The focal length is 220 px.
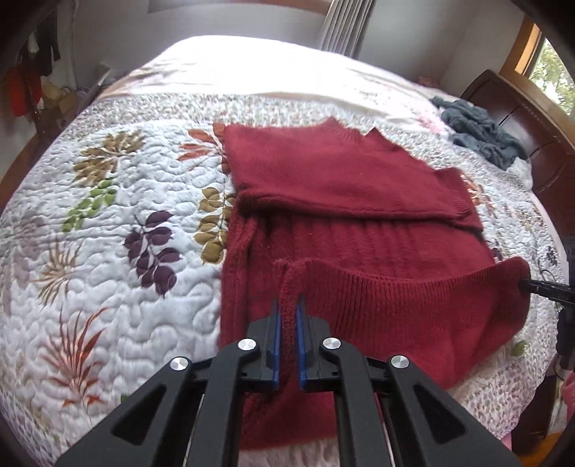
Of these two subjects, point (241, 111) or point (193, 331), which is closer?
point (193, 331)

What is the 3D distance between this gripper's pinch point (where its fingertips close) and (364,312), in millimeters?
72

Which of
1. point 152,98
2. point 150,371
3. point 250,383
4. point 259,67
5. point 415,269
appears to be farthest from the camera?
point 259,67

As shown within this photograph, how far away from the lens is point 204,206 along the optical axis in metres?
0.216

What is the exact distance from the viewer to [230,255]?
185 mm

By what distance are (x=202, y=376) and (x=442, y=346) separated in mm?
218

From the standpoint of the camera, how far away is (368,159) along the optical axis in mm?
326

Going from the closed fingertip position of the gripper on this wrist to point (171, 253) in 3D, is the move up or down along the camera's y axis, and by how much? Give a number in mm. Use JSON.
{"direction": "up", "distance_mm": 26}

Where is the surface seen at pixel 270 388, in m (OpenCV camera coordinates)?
(-0.006, 0.049, 0.064)

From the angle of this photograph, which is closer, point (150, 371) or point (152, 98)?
point (150, 371)

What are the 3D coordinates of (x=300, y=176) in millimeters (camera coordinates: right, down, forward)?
(17, -86, 272)

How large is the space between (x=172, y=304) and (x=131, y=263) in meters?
0.061

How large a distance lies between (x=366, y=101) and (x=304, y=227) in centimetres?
63.1

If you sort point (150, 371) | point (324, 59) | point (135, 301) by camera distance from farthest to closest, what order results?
point (324, 59), point (135, 301), point (150, 371)

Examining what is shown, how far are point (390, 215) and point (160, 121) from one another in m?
0.399

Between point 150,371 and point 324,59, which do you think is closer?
point 150,371

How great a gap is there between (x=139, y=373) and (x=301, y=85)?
0.716m

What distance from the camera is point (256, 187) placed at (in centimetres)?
22.6

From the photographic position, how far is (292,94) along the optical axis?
460 mm

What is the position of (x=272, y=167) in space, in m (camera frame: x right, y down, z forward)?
(-0.019, -0.096, 0.265)

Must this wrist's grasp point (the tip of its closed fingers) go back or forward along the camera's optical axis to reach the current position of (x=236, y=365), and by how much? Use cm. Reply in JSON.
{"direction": "back", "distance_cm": 6.6}

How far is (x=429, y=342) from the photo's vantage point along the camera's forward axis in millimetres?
165

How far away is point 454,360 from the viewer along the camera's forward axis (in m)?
0.156

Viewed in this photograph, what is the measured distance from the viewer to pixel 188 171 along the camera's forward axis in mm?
243

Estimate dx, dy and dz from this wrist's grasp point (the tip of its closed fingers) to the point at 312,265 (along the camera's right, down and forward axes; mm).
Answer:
(19, -19, 35)

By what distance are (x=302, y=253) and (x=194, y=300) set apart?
107mm

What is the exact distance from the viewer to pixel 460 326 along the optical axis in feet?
0.562
